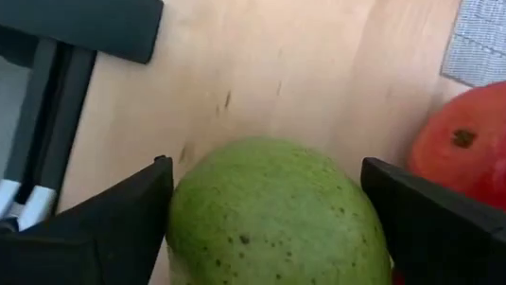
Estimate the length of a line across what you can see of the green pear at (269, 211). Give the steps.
Actual span ~ 5.7 cm
Edge pixels: (169, 211), (375, 211)
Span in the image = 375 - 169 = 206 px
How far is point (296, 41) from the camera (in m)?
0.129
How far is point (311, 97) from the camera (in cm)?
13.3
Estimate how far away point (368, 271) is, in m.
0.073
